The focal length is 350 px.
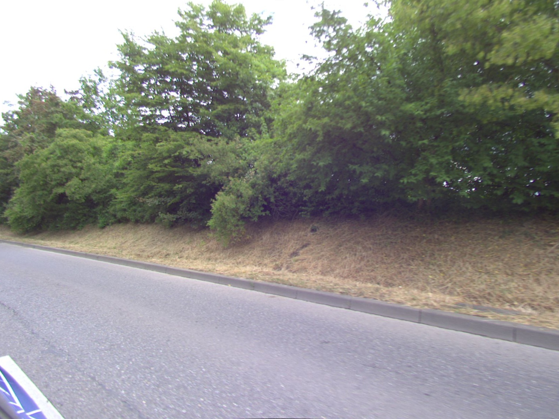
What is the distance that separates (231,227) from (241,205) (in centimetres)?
93

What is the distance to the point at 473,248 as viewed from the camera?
6377 millimetres

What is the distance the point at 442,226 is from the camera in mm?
7316

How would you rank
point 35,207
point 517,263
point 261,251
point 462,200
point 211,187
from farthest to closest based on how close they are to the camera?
point 35,207 → point 211,187 → point 261,251 → point 462,200 → point 517,263

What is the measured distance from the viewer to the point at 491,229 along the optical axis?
6.69 meters

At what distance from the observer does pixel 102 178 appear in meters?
16.9

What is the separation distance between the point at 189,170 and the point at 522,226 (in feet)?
29.0

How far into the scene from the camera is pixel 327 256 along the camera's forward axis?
25.8 feet

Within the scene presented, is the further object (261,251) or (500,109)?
(261,251)

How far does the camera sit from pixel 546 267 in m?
5.37

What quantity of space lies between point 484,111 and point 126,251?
11.4m

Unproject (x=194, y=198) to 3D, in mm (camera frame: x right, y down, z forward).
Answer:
(-3354, -428, 13784)

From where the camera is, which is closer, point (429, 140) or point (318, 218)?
point (429, 140)

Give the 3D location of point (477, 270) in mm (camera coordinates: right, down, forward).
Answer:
(3301, 996, 5808)

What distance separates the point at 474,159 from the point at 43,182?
63.0 feet

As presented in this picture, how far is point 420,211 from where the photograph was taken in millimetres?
7996

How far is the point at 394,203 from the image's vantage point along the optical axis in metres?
8.68

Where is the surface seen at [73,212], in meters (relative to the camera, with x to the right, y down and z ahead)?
(-11.14, 0.17, 18.93)

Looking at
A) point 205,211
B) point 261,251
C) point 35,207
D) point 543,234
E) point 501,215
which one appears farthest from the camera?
point 35,207

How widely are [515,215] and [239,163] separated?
262 inches

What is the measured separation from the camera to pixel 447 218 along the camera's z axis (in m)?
7.48

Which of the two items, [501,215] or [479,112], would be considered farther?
[501,215]

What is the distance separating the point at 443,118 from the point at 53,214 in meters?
21.1
